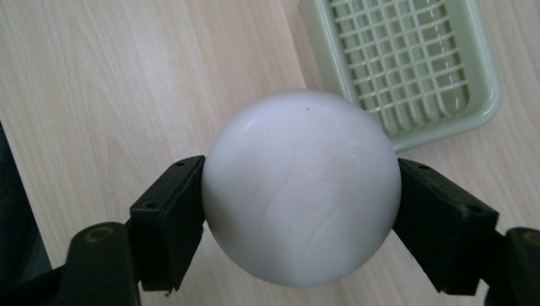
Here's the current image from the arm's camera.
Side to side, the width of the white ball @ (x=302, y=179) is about 6 cm.
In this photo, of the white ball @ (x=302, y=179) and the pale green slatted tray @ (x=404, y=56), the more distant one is the pale green slatted tray.
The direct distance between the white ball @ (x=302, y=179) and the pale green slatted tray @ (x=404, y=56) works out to 13 cm.
